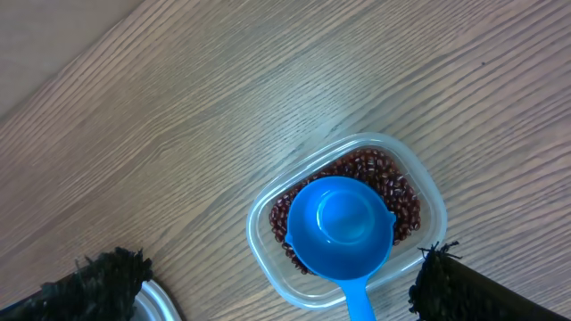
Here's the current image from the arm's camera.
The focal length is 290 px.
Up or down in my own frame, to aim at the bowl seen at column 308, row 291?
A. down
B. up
A
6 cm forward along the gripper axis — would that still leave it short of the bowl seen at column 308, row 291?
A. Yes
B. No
A
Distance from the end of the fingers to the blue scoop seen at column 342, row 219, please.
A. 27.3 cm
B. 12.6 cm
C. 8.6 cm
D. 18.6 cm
D
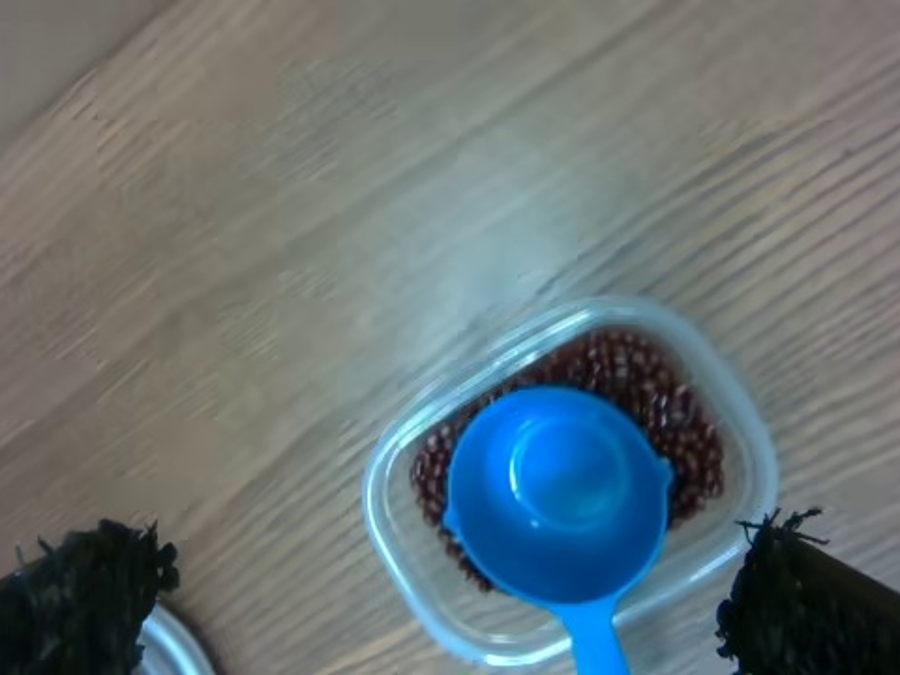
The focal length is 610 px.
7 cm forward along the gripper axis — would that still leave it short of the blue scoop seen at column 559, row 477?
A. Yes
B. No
A
